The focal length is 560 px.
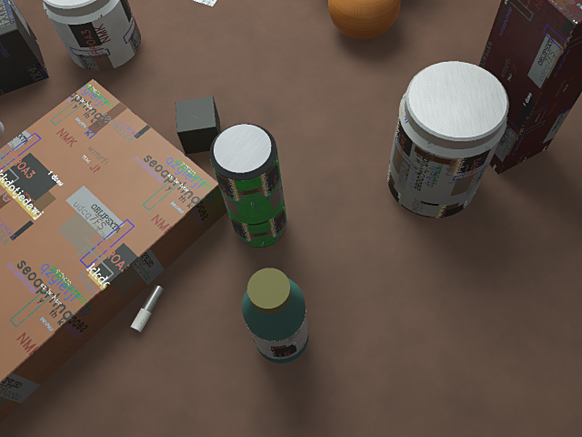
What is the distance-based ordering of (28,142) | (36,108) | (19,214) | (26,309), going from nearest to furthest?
1. (26,309)
2. (19,214)
3. (28,142)
4. (36,108)

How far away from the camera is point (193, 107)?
1.882 feet

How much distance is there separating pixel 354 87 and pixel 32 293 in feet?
1.274

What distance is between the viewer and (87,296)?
472 millimetres

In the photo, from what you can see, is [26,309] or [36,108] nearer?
[26,309]

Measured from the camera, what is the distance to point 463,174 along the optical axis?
1.538 feet

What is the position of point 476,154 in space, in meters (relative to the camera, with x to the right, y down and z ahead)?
(0.148, -0.051, 0.446)

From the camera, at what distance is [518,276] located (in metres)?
0.513

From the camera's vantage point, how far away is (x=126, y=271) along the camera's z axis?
48.5 centimetres

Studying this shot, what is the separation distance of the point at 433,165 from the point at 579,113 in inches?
9.36

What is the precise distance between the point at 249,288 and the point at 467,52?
414 mm

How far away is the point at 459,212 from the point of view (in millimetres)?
546

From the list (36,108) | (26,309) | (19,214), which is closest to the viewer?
(26,309)

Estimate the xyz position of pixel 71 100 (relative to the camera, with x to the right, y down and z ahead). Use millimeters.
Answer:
(-225, -120, 571)

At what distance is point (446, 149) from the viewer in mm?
445

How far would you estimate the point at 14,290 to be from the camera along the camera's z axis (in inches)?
18.82

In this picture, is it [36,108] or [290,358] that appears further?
[36,108]

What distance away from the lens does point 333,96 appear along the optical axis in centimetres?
62.1

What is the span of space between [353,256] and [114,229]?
221 millimetres

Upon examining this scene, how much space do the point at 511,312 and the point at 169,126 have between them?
39.6 cm

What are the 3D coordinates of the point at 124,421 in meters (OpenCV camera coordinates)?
(-0.142, 0.173, 0.474)

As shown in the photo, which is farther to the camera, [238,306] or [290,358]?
[238,306]

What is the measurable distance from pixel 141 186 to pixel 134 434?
0.217m
